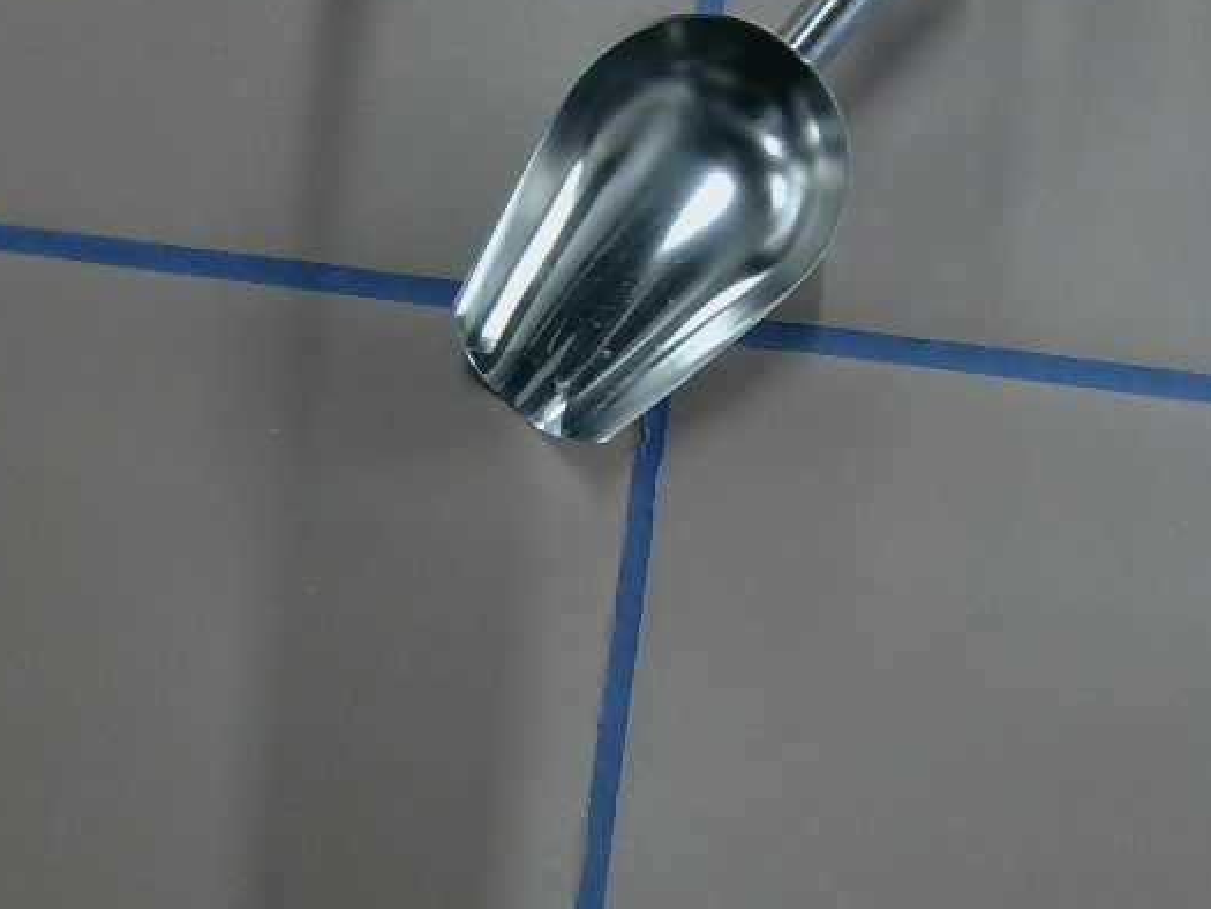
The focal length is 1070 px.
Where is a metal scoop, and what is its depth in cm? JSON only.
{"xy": [677, 199], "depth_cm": 35.2}
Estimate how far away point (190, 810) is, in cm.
37.7
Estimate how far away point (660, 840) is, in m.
0.373
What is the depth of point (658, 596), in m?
0.374
